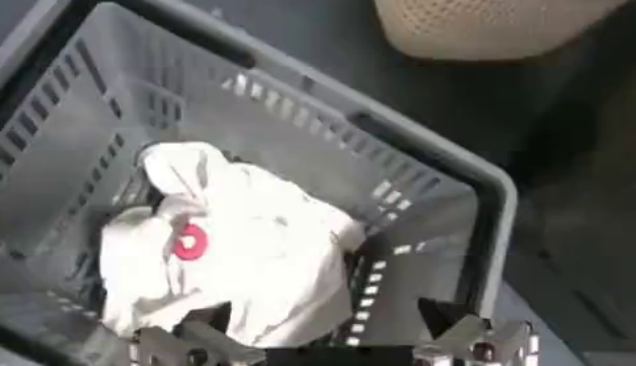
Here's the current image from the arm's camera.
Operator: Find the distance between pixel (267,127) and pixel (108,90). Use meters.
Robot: 0.169 metres
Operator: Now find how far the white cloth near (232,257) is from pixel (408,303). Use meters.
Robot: 0.206 metres
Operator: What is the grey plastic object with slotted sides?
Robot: A basket
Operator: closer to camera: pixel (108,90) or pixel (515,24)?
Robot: pixel (108,90)
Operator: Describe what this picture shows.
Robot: A gripper is over a grey slotted plastic basket holding a crumpled white cloth with a round pinkish-red mark on it, and part of a beige container is visible nearby.
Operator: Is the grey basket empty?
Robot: No, there is a white cloth in it.
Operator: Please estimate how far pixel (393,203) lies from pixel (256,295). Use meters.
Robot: 0.190 metres
